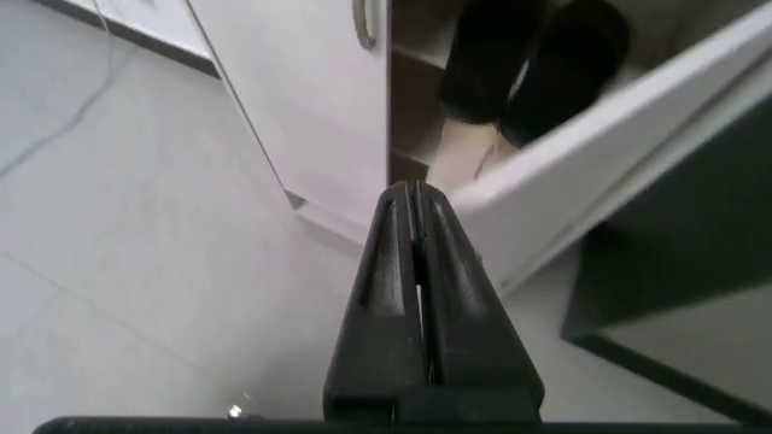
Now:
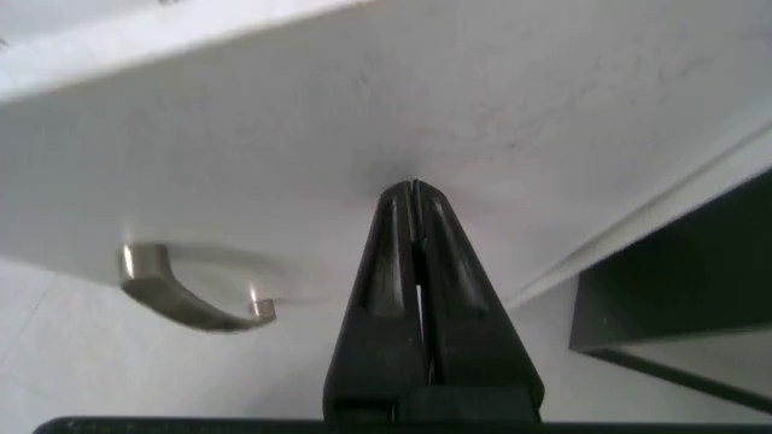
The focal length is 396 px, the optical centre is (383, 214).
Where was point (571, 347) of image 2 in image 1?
[562, 336]
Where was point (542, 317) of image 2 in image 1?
[537, 310]
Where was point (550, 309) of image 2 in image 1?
[545, 304]
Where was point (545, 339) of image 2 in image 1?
[537, 328]
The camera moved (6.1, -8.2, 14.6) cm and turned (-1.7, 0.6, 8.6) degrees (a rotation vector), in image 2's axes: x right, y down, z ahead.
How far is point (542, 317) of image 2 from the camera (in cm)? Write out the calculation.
In image 1: (537, 310)
Lens distortion: small
Without the rotation = (537, 310) rotated by (1.7, -0.6, -8.6) degrees = (543, 274)
Shift in y = 274 - 317 = -43 px
Pixels from centre = 274 - 214 = 60 px
Depth = (focal length × move down - pixels from centre × move ahead) / shift = (396 × (-8.2) - 60 × 14.6) / (-43) = (-3247.2 - 876) / (-43) = -4123.2 / (-43) = 95.9 cm
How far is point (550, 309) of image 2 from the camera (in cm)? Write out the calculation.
In image 1: (545, 304)
Lens distortion: small
Without the rotation = (545, 304) rotated by (1.7, -0.6, -8.6) degrees = (550, 267)
Shift in y = 267 - 309 = -42 px
Pixels from centre = 267 - 214 = 53 px
Depth = (focal length × move down - pixels from centre × move ahead) / shift = (396 × (-8.2) - 53 × 14.6) / (-42) = (-3247.2 - 773.8) / (-42) = -4021 / (-42) = 95.7 cm
